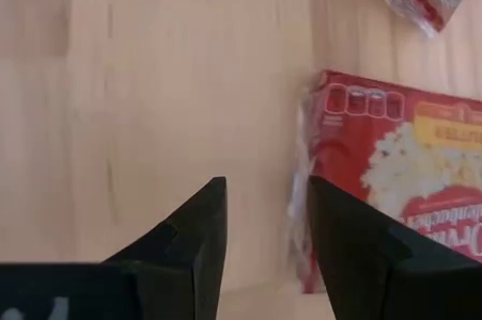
The popcorn bag at pixel (444, 158), relative to the gripper: left side or right side?
right
if the hand moves 10 cm straight ahead, does it still fall short of the popcorn bag at pixel (444, 158)
Answer yes or no.
No
